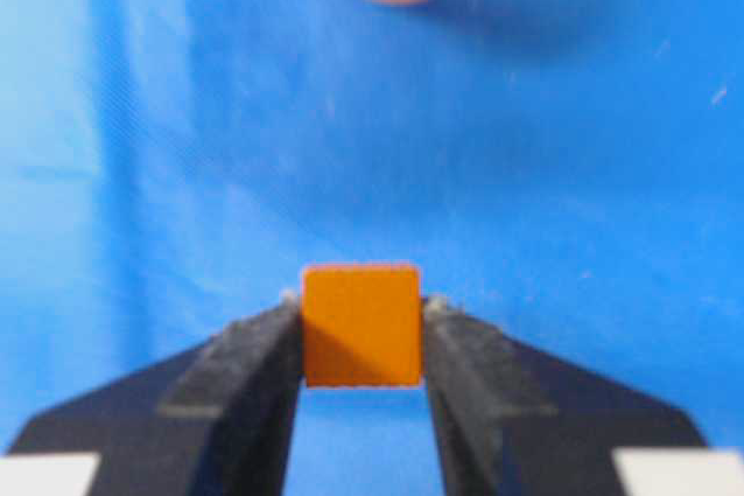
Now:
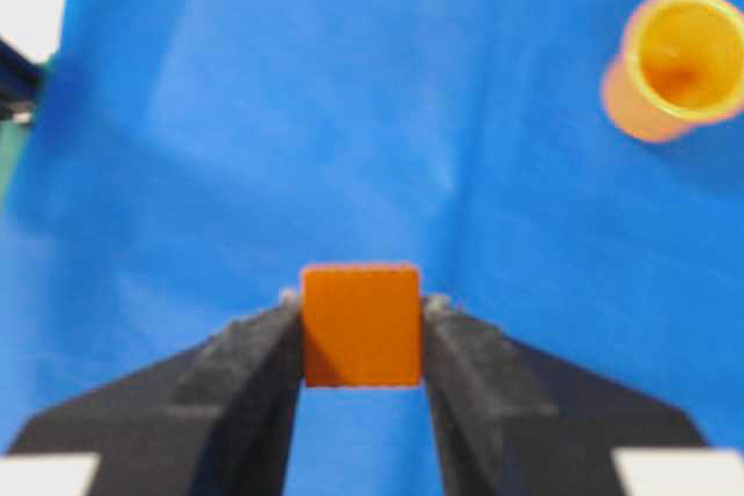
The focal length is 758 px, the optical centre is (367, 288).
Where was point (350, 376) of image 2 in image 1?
moved
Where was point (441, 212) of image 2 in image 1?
[97, 210]
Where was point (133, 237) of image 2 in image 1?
out of view
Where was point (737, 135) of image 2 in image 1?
out of view
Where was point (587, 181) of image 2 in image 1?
[321, 98]
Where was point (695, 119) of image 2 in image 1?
out of view
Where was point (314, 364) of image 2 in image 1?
moved
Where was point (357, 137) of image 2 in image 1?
out of view
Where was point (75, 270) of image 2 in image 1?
out of view
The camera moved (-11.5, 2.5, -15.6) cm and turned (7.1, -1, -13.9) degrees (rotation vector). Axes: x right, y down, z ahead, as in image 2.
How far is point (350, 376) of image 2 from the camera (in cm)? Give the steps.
In image 1: it moved, so can't triangulate
Estimated depth ≈ 15.6 cm
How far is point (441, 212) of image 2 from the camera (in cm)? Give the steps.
In image 1: (97, 210)
Lens distortion: small
Without the rotation = (97, 210) rotated by (-7.1, 1, 13.9) degrees = (129, 244)
Parallax in x = 129 − 441 = -312 px
Pixels from centre = 129 − 367 = -238 px
Depth = (focal length × move right − pixels from centre × move ahead) / parallax = (758 × (-11.5) − (-238) × (-15.6)) / (-312) = (-8717 − 3712.8) / (-312) = -12429.8 / (-312) = 39.8 cm
